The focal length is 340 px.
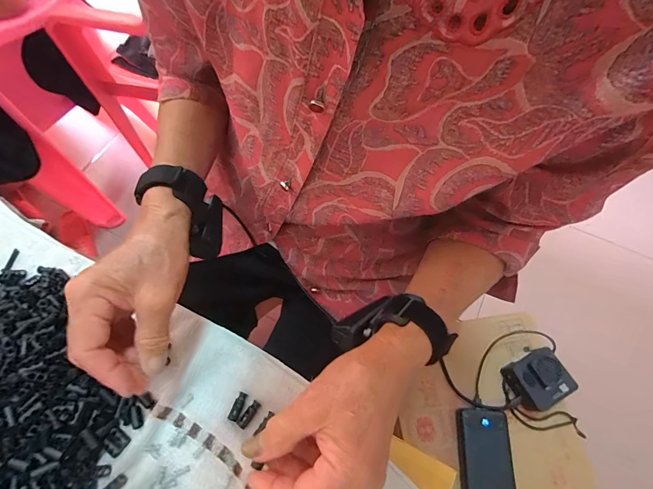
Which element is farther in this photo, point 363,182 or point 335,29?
point 363,182

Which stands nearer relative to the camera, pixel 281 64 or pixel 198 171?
pixel 281 64

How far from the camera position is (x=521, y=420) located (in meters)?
0.549

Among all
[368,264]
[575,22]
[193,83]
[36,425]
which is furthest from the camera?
[368,264]

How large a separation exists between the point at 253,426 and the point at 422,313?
0.597 ft

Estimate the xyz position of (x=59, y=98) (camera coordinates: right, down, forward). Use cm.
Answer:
(-55.7, -30.5, 70.9)

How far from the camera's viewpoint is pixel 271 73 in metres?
0.243

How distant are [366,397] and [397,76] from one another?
20.4 centimetres

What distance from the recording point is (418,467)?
12.15 inches

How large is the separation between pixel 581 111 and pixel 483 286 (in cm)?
17.2

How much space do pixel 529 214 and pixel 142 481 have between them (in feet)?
1.301

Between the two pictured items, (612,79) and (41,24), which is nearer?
(612,79)

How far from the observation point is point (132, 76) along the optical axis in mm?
775

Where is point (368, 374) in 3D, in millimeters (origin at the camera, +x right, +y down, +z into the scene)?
(28, 87, 226)

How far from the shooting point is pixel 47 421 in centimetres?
27.9

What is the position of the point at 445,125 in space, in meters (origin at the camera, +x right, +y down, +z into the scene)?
(0.080, -0.080, 0.229)

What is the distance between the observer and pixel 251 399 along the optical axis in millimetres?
312

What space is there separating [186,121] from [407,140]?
22.2 cm

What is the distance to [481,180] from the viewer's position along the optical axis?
22.8 cm

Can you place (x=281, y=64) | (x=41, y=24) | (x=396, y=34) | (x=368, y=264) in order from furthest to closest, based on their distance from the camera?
(x=41, y=24), (x=368, y=264), (x=281, y=64), (x=396, y=34)

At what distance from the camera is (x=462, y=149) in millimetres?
230

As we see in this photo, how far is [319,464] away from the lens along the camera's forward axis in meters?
0.215

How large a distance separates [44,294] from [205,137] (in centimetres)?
22.3
